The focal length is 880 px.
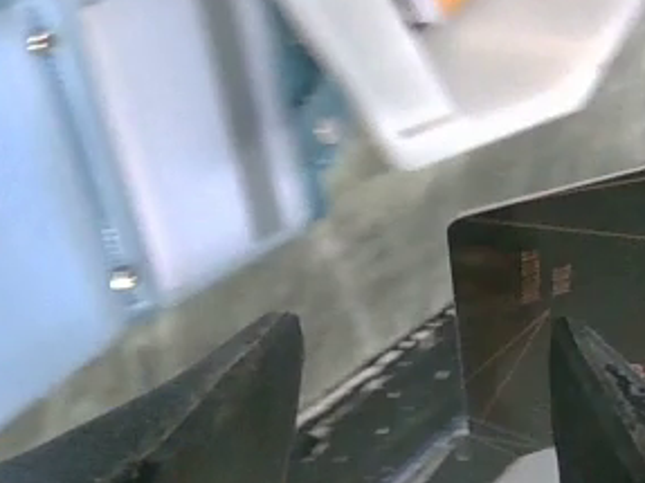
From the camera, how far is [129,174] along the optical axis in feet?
0.84

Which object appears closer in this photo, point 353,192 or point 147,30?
point 147,30

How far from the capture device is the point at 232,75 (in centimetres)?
26.9

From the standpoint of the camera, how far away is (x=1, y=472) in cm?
8.7

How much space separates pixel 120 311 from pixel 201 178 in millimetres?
45

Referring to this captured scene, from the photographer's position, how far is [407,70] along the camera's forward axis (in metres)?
0.28

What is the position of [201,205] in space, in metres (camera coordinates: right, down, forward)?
(-0.035, -0.011, 0.273)

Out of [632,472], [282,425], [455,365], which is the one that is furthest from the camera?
[455,365]

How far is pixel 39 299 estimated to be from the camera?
242 millimetres

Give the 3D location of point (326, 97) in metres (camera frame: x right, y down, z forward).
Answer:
(0.002, -0.050, 0.309)

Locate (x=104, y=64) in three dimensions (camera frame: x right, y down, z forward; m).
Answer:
(-0.057, -0.047, 0.243)

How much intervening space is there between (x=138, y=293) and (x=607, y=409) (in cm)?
19.3

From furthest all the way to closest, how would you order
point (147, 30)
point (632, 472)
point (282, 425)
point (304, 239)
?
point (304, 239) → point (147, 30) → point (282, 425) → point (632, 472)

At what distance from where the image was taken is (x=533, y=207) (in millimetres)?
147

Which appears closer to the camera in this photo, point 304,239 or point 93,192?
point 93,192

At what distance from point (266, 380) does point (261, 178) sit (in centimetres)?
16.7

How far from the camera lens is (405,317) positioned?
0.38m

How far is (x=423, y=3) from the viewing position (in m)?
0.31

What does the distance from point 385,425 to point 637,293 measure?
0.23m

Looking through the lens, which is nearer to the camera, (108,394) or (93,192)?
(93,192)

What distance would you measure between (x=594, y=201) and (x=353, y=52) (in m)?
0.13

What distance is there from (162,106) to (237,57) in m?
0.03

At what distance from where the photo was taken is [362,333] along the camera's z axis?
35.9cm
